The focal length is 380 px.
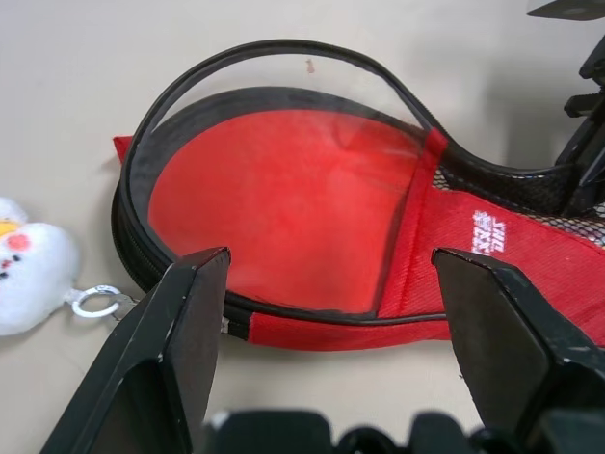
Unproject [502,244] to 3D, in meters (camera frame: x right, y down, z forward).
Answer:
(0.098, 0.009, 0.186)

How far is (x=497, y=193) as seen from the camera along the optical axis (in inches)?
8.28

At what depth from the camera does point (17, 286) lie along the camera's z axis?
15.2cm

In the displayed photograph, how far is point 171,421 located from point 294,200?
141 mm

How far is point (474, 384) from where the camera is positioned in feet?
0.262

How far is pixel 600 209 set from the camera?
0.205 metres

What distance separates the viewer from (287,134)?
0.215 metres

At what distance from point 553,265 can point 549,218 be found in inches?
1.39

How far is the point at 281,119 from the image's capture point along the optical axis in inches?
8.61

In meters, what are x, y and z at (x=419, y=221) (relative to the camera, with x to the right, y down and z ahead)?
(0.059, -0.003, 0.191)

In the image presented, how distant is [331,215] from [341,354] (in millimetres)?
67

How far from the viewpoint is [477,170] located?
20.9 cm

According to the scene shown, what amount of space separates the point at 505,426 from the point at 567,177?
0.181 m

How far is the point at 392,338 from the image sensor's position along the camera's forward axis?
15.9 centimetres

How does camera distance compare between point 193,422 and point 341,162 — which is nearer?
point 193,422

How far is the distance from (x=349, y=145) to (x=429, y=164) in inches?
1.84

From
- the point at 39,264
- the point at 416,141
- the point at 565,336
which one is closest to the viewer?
the point at 565,336

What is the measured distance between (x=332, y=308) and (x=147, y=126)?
0.411 ft

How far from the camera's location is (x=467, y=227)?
189 millimetres

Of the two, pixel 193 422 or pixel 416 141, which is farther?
pixel 416 141

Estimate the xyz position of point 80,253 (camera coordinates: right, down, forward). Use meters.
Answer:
(-0.107, 0.013, 0.182)

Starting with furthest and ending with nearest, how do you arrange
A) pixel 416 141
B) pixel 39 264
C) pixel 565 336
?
1. pixel 416 141
2. pixel 39 264
3. pixel 565 336

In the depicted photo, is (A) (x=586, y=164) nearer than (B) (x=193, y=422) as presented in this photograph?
No
